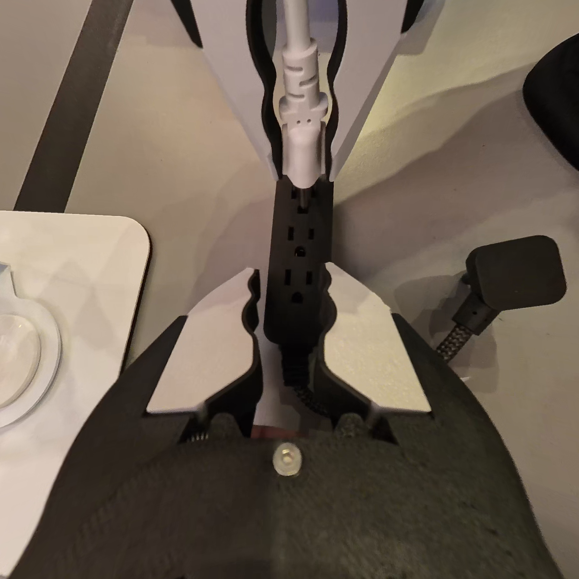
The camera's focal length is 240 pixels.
### Tell me the distance from the viewpoint to the spot at pixel <81, 86>. Round it. Tell me briefly.
0.23 m, roughly.

### How far is the spot at pixel <446, 265> from where the picture was taken? Round it. Tell me briefly.
About 0.16 m from the camera.

### What's the distance from my viewpoint to the spot at pixel <515, 430>? Round it. Tell me briefly.
It's 0.14 m away.

